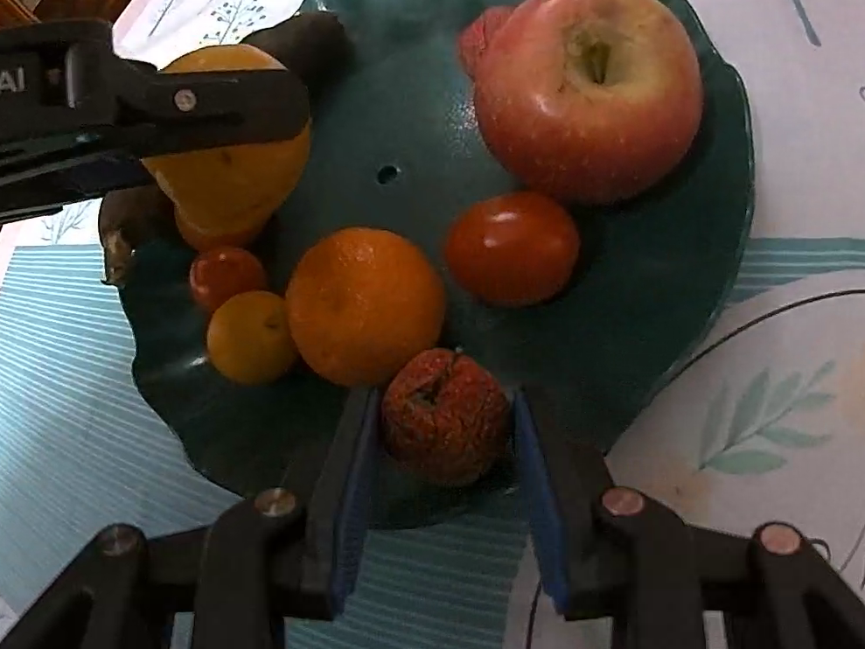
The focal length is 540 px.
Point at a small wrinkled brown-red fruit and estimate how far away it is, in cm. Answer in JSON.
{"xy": [445, 415], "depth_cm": 10.7}
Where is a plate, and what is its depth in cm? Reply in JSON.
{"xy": [401, 158], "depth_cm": 19.8}
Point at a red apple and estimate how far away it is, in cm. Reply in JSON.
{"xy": [586, 91], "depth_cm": 12.2}
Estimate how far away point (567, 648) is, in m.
0.114
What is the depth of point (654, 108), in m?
0.120
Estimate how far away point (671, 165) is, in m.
0.132
